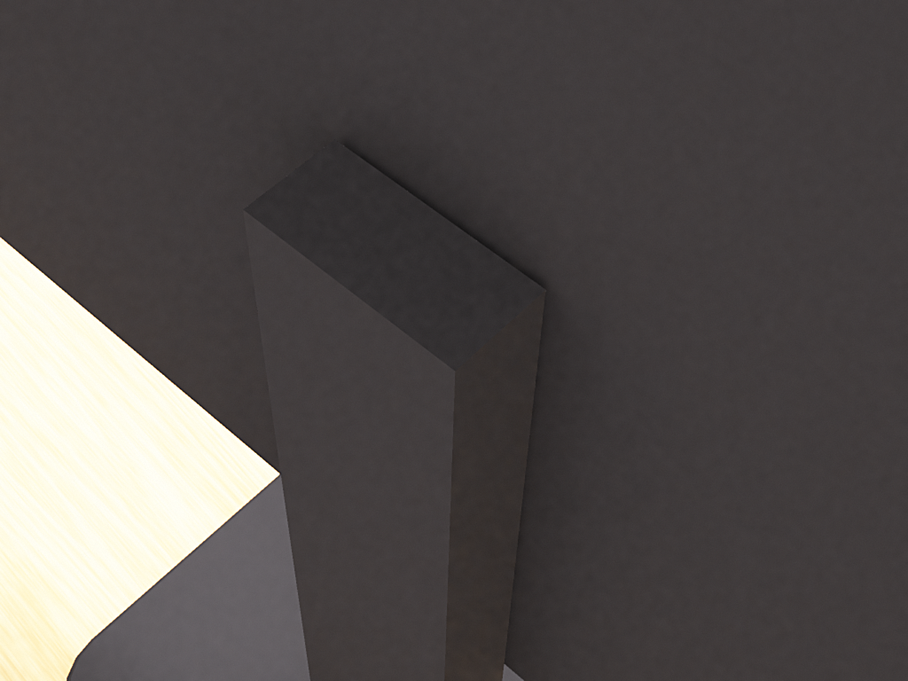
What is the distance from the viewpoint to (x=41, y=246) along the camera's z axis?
48.8cm

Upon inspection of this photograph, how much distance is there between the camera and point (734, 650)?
325mm

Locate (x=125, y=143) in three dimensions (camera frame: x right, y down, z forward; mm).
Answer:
(-83, -50, 387)

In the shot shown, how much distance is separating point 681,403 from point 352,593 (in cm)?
14.4

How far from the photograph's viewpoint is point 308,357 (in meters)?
0.318

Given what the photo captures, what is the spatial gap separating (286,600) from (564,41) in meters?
0.343

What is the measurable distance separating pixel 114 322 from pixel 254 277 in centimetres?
18.3

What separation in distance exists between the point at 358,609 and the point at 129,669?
159 mm

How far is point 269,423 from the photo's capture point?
1.446ft

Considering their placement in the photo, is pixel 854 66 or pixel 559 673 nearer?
pixel 854 66

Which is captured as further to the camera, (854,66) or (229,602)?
(229,602)

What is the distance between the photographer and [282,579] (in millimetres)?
548

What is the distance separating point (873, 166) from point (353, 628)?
0.243 metres

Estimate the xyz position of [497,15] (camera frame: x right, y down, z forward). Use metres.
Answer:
(0.007, -0.052, 0.246)

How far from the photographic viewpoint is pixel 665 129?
0.234 meters

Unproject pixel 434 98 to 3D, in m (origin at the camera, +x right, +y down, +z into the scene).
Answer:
(-0.003, -0.043, 0.274)

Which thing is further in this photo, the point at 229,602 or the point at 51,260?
the point at 229,602

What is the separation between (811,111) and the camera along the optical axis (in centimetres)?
21.0

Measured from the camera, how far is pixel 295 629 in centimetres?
53.7

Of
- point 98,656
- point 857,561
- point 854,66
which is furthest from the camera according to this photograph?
point 98,656

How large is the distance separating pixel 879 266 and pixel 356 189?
11.4 centimetres

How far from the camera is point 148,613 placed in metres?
0.539

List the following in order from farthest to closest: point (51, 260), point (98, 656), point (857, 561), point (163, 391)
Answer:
point (163, 391) → point (98, 656) → point (51, 260) → point (857, 561)
